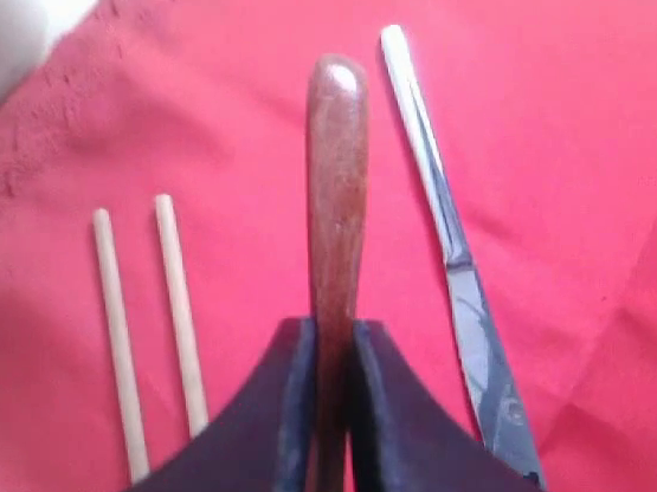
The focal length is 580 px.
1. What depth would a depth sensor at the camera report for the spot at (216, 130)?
Depth: 24.6 cm.
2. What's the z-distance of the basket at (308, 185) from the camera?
I'd need a view that shows the basket, and this one doesn't.
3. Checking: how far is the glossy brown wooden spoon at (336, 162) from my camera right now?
Close to 9.2 cm.
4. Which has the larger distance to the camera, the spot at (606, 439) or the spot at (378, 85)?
The farther one is the spot at (378, 85).
